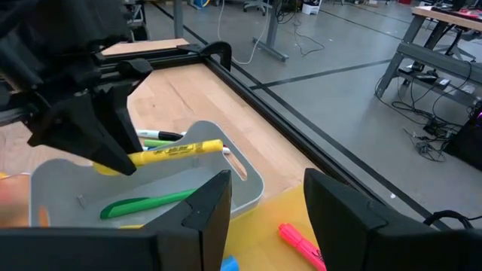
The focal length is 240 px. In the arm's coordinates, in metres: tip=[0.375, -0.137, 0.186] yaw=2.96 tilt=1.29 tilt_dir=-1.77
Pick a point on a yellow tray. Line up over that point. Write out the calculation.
Yellow tray: at (261, 252)
Spot straight below the gripper: below the image
Gap right in the image ≈ 0.026 m
Gap up in the image ≈ 0.064 m
Image right, in the arm's axes = (cos(yaw), sin(yaw)) = (cos(2.96), sin(2.96)) = (-0.984, 0.181)
Image up, in the arm's axes = (-sin(yaw), cos(yaw)) = (-0.181, -0.984)
Move = gap right × image right + gap up × image up = 0.026 × (-0.984, 0.181) + 0.064 × (-0.181, -0.984) = (-0.037, -0.058) m
Goal = tip + move = (0.375, -0.137) + (-0.037, -0.058) = (0.338, -0.195) m
Distance to move = √((-0.037)² + (-0.058)²) = 0.069 m
Lined up before moving (within 0.02 m)? 0.069 ≥ 0.02, so no
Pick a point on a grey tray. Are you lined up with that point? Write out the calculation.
Grey tray: at (72, 191)
Spot straight below the gripper: below the image
Gap right in the image ≈ -0.186 m
Gap up in the image ≈ 0.099 m
Image right, in the arm's axes = (cos(yaw), sin(yaw)) = (cos(2.96), sin(2.96)) = (-0.984, 0.181)
Image up, in the arm's axes = (-sin(yaw), cos(yaw)) = (-0.181, -0.984)
Move = gap right × image right + gap up × image up = -0.186 × (-0.984, 0.181) + 0.099 × (-0.181, -0.984) = (0.165, -0.131) m
Goal = tip + move = (0.375, -0.137) + (0.165, -0.131) = (0.540, -0.268) m
Distance to move = √(0.165² + (-0.131)²) = 0.211 m
Lined up (within 0.02 m)? 0.211 ≥ 0.02, so no
